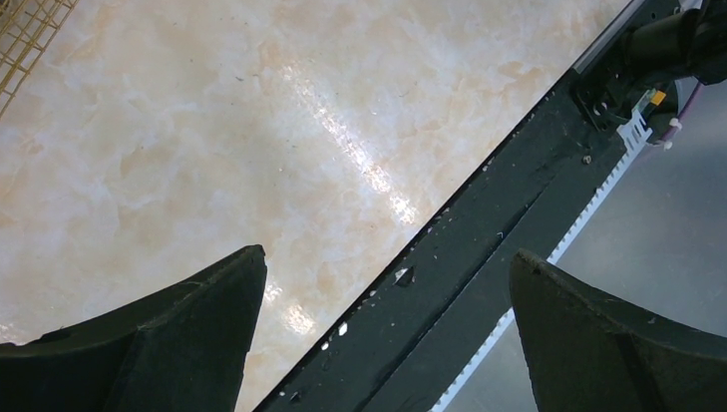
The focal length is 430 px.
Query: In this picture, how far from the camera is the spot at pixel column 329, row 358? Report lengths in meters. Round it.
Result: 0.33 meters.
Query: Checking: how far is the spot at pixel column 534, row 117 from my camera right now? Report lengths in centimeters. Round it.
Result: 40 centimeters.
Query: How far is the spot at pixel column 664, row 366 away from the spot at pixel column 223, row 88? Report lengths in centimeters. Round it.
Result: 29 centimeters.
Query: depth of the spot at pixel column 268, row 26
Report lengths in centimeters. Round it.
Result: 30 centimeters.
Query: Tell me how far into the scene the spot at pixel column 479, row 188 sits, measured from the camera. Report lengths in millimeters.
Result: 379 millimeters.
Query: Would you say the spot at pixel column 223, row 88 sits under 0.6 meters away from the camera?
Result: Yes.
